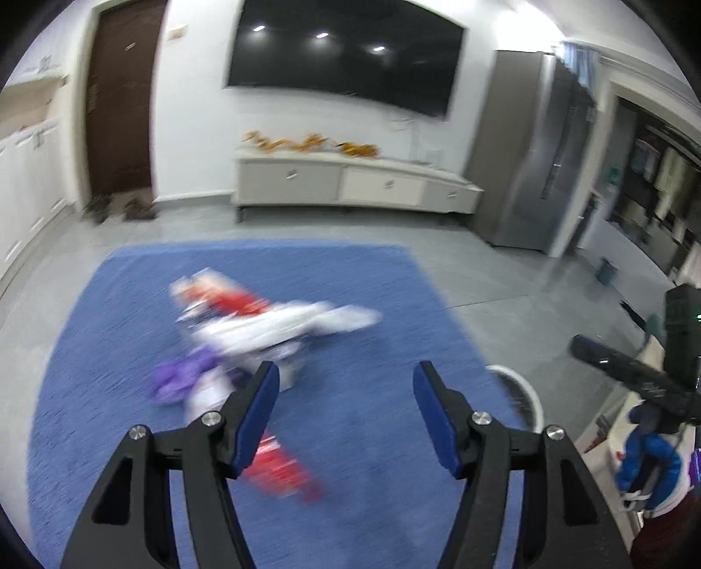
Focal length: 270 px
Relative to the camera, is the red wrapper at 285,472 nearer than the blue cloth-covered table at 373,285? yes
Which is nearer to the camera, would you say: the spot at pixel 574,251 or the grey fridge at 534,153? grey fridge at 534,153
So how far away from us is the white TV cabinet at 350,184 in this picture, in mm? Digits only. 1543
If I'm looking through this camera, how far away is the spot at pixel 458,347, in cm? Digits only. 34.1
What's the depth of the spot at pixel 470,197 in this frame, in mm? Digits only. 1869
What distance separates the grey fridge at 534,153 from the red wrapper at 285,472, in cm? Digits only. 215.6
